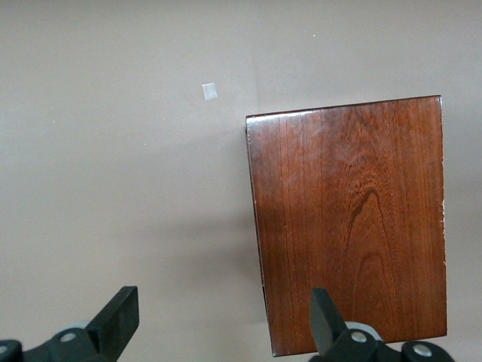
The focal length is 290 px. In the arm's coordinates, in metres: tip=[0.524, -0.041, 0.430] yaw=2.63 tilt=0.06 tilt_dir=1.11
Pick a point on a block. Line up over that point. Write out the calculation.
Block: at (347, 177)
Spot straight below the gripper: (237, 182)
Offset right in the picture ≈ 0.150 m
Offset up in the picture ≈ 0.035 m
Picture right, in the arm's axes = (cos(yaw), sin(yaw)) = (cos(2.63), sin(2.63)) = (-0.872, 0.490)
Picture up, in the arm's axes = (-sin(yaw), cos(yaw)) = (-0.490, -0.872)
Move = offset right × picture right + offset up × picture up = 0.150 × (-0.872, 0.490) + 0.035 × (-0.490, -0.872) = (-0.148, 0.043) m
Target = tip + move = (0.524, -0.041) + (-0.148, 0.043) = (0.376, 0.002) m
Length of the move = √((-0.148)² + 0.043²) = 0.154 m
Already lined up (within 0.02 m)? 0.154 ≥ 0.02, so no
